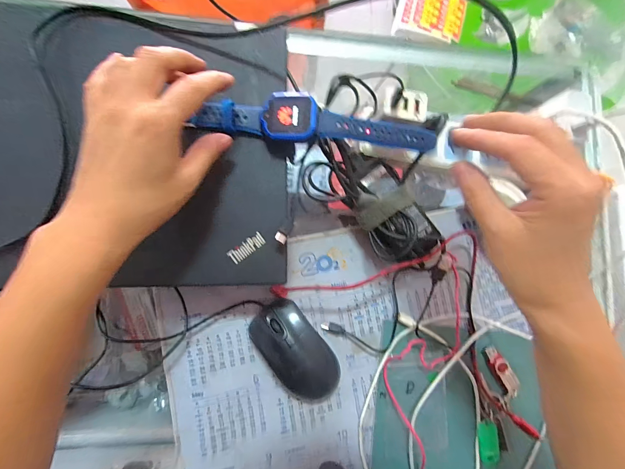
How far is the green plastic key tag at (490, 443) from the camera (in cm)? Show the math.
Endpoints: (486, 418), (491, 467)
Actual size ≈ 5.3 cm
Size in pixels = √((491 − 486)² + (467 − 418)²) = 49 px
Focal length ≈ 290 px
Depth = focal length × actual size ÷ size in pixels = 290 × 5.3 ÷ 49 = 31.4 cm
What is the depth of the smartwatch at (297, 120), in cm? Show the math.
Endpoints: (190, 118), (437, 138)
Actual size ≈ 21.0 cm
Size in pixels = √((437 − 190)² + (138 − 118)²) = 248 px
Depth = focal length × actual size ÷ size in pixels = 290 × 21.0 ÷ 248 = 24.6 cm
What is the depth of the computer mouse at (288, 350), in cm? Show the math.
Endpoints: (260, 308), (330, 395)
Actual size ≈ 11.3 cm
Size in pixels = √((330 − 260)² + (395 − 308)²) = 112 px
Depth = focal length × actual size ÷ size in pixels = 290 × 11.3 ÷ 112 = 29.3 cm
